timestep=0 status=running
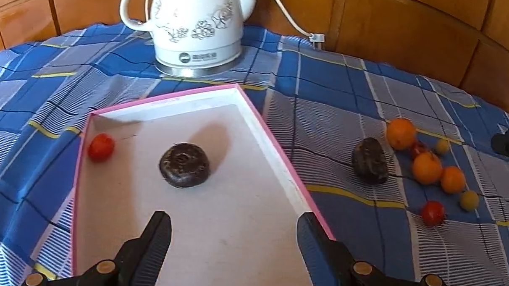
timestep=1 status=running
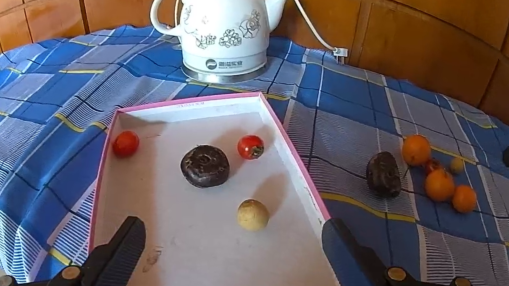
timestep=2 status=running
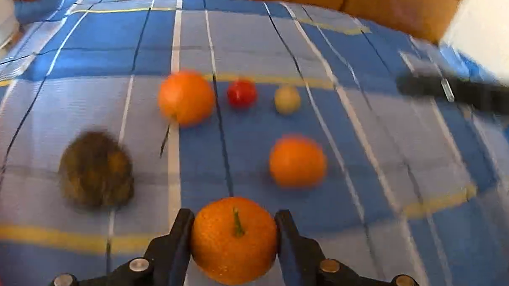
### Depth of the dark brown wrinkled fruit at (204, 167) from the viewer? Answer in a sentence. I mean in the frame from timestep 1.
The depth at the dark brown wrinkled fruit at (204, 167) is 0.236 m.

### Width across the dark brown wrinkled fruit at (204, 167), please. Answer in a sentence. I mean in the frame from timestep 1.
The true width of the dark brown wrinkled fruit at (204, 167) is 0.046 m.

